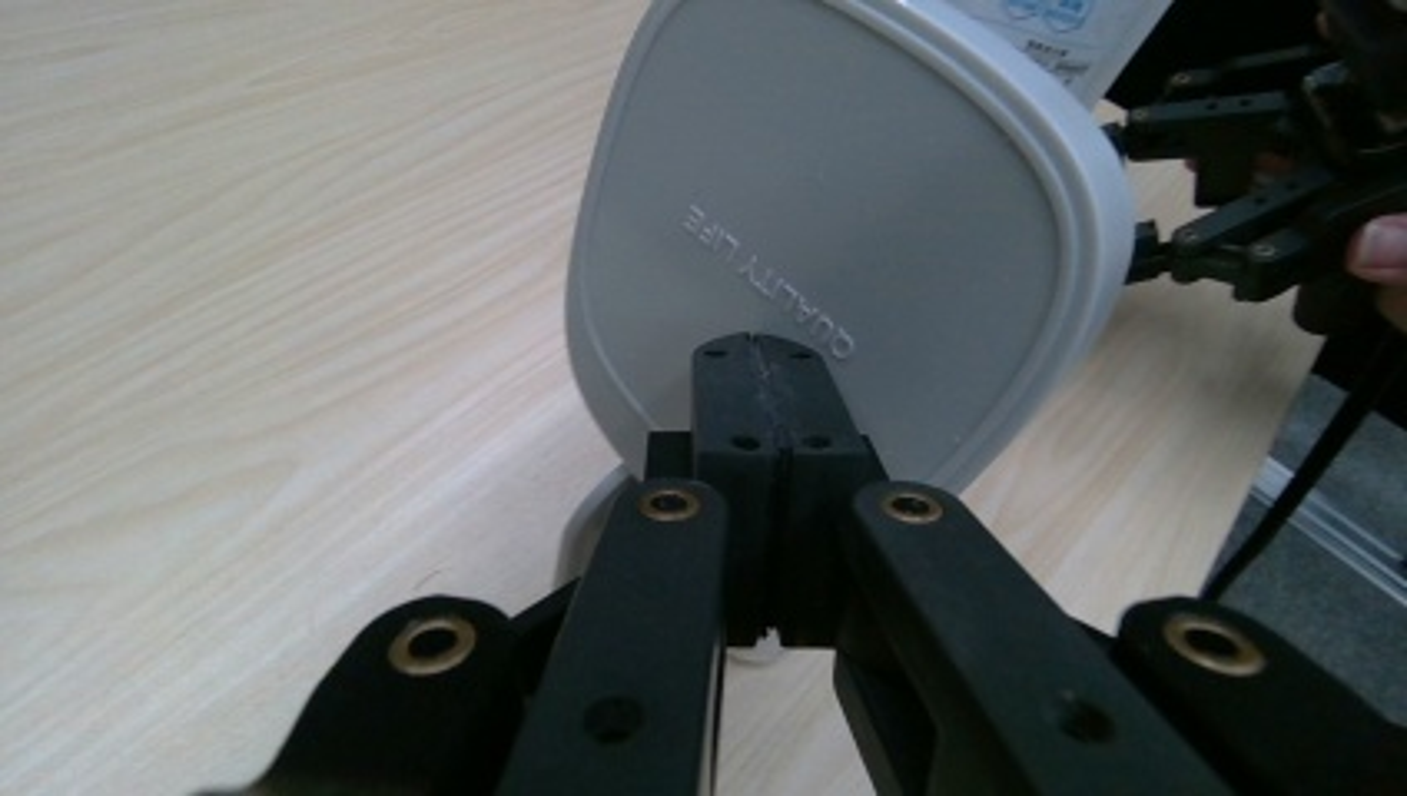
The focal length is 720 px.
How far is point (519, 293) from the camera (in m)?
0.28
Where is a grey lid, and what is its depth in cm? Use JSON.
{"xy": [857, 200], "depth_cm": 10.7}
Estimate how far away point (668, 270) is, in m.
0.11
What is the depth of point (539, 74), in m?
0.37
